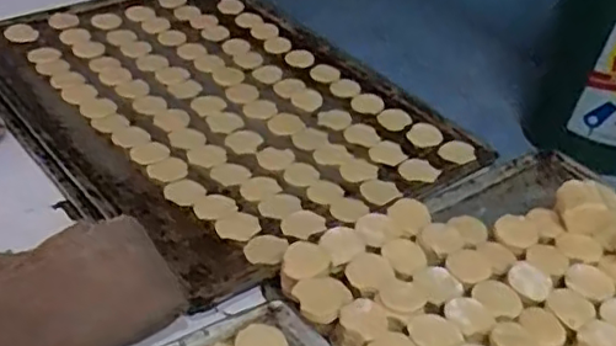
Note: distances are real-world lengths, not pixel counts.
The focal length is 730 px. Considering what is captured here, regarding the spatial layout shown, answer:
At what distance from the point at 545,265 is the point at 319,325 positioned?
0.581 feet

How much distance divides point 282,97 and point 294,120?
0.039 m

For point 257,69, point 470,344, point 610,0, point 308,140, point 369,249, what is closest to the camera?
point 470,344

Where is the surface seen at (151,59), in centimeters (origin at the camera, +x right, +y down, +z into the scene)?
(-16.3, -11.8, 75.6)

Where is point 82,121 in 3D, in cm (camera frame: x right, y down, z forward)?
(-20.1, -4.6, 64.3)

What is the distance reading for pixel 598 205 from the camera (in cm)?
55.4

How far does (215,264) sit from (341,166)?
0.165 meters

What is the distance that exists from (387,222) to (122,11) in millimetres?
439

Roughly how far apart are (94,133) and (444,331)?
0.348 m

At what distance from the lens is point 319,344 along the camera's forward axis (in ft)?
1.468

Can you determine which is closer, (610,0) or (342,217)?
(342,217)

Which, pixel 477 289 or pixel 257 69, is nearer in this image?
pixel 477 289

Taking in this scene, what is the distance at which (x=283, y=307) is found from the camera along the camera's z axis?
1.532 feet

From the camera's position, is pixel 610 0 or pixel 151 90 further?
pixel 610 0

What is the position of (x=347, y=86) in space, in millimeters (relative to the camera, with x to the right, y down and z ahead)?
(39, -87, 746)

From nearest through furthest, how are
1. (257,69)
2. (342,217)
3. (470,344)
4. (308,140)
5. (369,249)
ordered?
1. (470,344)
2. (369,249)
3. (342,217)
4. (308,140)
5. (257,69)

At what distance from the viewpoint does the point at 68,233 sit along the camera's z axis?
0.497m

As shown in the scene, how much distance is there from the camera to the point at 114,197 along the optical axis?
57.3cm

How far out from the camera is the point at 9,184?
0.578 m

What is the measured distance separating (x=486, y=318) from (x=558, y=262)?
89 millimetres

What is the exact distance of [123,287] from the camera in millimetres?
464

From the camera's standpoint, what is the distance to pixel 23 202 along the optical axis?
56.1 cm

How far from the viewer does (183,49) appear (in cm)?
78.6
